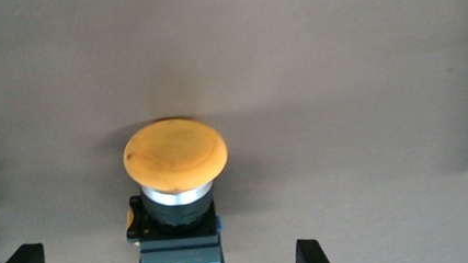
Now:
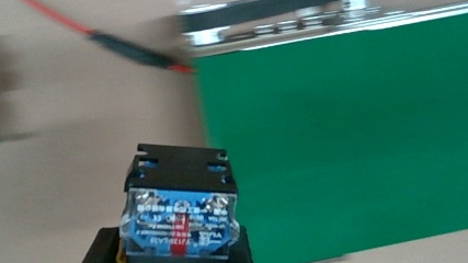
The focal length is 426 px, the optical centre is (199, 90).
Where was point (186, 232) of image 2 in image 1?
moved
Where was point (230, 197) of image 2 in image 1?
moved
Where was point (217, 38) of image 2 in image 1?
out of view
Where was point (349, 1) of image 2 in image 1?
out of view
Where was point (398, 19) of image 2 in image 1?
out of view
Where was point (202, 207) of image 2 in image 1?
moved
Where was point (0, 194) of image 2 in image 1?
[156, 77]
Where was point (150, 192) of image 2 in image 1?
moved
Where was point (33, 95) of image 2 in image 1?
out of view
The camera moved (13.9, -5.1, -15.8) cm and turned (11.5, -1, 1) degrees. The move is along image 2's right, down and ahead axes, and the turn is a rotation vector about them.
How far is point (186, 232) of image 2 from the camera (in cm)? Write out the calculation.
Match in image 1: it moved, so can't triangulate
Depth by eye ~ 13.1 cm
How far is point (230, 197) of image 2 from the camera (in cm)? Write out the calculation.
Match in image 1: it moved, so can't triangulate
Depth by eye ~ 13.1 cm
